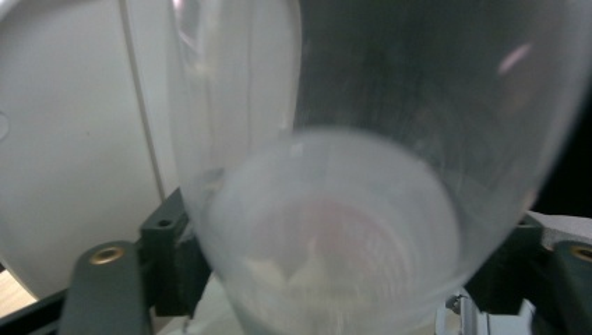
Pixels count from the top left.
(1) From the viewpoint of this shot, is point (124, 284) under 14 centimeters away?
A: Yes
B: No
Solution: A
(2) What's the distance from my viewpoint to point (168, 243)?
A: 7 centimeters
B: 14 centimeters
Solution: A
